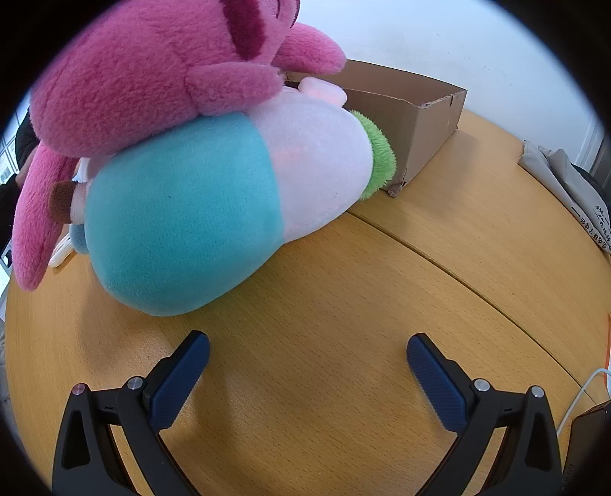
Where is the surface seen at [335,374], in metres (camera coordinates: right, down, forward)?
(0.013, 0.053, 0.104)

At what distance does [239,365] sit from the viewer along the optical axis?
0.106 m

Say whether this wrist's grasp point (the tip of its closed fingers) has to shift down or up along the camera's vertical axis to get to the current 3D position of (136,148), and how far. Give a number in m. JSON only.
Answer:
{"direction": "up", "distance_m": 0.076}

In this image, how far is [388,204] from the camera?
0.180m

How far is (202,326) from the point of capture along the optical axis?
4.65 inches

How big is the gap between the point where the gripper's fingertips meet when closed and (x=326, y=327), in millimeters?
14

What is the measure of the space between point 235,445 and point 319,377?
5.4 centimetres

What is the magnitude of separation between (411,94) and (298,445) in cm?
54.8

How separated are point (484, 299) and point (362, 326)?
3.69 inches

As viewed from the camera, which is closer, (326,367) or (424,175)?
(326,367)

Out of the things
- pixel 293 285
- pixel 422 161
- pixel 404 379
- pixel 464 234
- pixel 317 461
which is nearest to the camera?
pixel 317 461

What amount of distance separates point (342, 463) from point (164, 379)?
84mm

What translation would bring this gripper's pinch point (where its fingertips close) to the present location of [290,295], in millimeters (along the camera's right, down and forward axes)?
(-11, -19, 2)

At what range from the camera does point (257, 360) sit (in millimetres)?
108

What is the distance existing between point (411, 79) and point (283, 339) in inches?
19.94

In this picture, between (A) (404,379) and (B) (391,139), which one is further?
(B) (391,139)

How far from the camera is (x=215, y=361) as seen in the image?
107 mm

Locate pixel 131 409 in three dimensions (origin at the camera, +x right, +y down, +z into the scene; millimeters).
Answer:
(-55, 46, 47)

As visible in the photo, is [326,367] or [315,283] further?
[315,283]

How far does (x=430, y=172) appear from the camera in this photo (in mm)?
220

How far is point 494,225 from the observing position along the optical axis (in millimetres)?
173

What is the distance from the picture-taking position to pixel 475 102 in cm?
49.8

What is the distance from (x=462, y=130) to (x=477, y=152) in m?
0.122

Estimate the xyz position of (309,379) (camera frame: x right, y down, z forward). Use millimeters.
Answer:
(1, 55, 103)

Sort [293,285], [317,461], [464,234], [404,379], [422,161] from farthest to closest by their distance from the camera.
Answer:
[422,161]
[464,234]
[293,285]
[404,379]
[317,461]

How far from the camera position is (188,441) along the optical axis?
0.079 metres

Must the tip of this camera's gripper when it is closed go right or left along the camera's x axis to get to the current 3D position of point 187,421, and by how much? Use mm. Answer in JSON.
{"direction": "left", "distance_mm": 60}
